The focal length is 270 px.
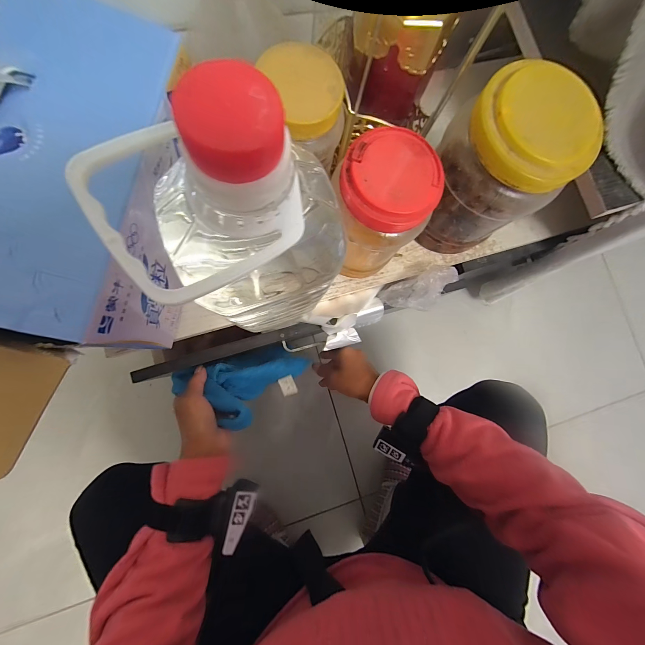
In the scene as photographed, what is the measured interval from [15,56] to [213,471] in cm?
39.6

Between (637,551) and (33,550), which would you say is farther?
(33,550)

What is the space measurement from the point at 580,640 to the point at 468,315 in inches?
23.15

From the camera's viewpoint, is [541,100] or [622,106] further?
[622,106]

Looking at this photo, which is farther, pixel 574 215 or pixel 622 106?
pixel 574 215

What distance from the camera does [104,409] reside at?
1.900 feet

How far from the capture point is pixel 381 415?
0.34 meters

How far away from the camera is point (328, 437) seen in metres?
0.61

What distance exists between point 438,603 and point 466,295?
2.014 ft

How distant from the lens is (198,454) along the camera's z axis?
30.4 centimetres

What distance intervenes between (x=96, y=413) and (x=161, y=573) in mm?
464

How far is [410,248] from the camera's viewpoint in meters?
0.39

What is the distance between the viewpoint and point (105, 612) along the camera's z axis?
0.23 m

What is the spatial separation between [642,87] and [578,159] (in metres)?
0.13

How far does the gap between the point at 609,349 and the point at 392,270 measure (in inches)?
29.61

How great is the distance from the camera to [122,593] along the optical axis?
0.24 metres

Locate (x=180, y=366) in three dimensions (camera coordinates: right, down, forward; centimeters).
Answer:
(-18.6, 5.8, 35.6)

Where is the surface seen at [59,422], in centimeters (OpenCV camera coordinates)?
(-53.7, 20.4, 55.6)

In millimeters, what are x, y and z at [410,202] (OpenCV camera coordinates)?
(73, -99, 225)

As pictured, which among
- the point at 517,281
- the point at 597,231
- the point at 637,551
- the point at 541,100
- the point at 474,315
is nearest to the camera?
the point at 637,551

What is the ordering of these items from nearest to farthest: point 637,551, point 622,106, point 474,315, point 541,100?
point 637,551
point 541,100
point 622,106
point 474,315

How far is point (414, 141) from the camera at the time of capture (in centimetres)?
23.2

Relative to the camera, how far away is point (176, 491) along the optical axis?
28.4cm
